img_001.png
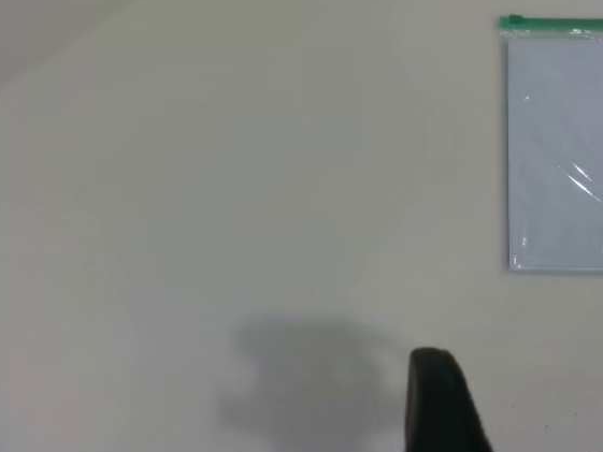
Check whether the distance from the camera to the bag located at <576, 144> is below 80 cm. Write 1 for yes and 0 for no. 1
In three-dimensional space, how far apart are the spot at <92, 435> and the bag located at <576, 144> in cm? 49.9 cm
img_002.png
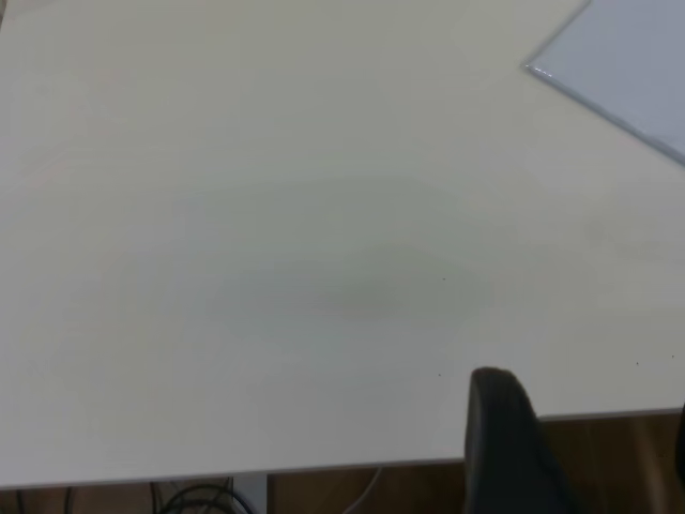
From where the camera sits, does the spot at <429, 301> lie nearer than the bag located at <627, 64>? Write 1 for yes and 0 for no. 1
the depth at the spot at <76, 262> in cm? 51.5 cm
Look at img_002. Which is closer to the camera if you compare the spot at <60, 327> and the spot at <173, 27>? the spot at <60, 327>
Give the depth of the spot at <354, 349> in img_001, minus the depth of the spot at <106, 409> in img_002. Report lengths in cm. 10.9 cm
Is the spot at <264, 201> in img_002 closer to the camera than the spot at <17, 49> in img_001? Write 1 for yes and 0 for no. 1
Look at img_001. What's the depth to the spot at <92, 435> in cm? 58.3 cm
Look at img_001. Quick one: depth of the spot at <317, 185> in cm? 60.0 cm
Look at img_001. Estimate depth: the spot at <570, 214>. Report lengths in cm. 57.9 cm
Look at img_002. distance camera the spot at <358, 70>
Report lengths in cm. 58.2 cm
